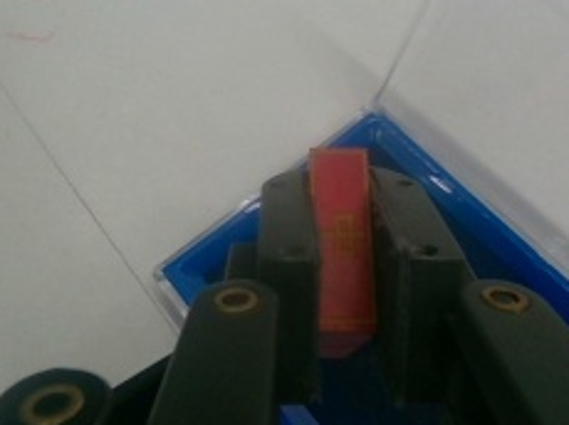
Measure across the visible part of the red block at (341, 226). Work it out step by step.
Actual span ≈ 4.0 cm
Endpoints: (337, 148), (348, 355)
Apparent span = √((348 − 337)² + (355 − 148)²) = 207 px
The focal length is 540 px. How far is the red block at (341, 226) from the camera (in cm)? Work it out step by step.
Depth = focal length × actual span ÷ apparent span = 540 × 4.0 ÷ 207 = 10.4 cm
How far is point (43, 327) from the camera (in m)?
0.159
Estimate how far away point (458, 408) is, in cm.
7.2
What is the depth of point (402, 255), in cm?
7.6
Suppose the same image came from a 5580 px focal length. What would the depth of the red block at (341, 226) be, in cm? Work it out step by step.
Depth = focal length × actual span ÷ apparent span = 5580 × 4.0 ÷ 207 = 107.8 cm
